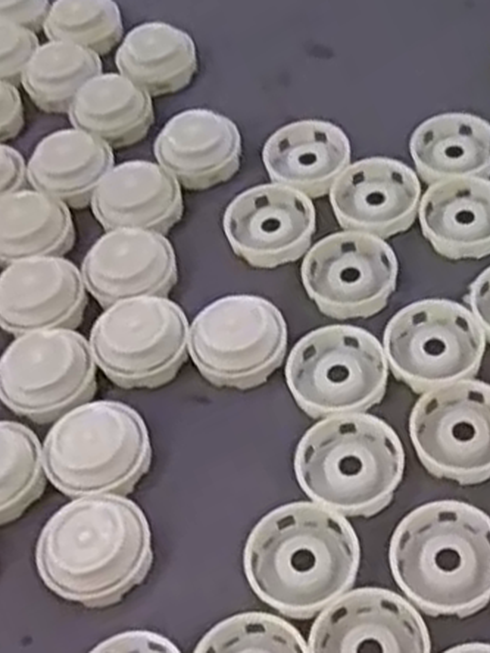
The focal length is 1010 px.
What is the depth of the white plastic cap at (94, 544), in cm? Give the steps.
Edge pixels: (35, 551), (153, 551)
Real span: about 6.6 cm
Apparent span = 153 - 35 = 118 px
Distance from the camera = focal length * real span / apparent span = 1010 * 6.6 / 118 = 56.5 cm
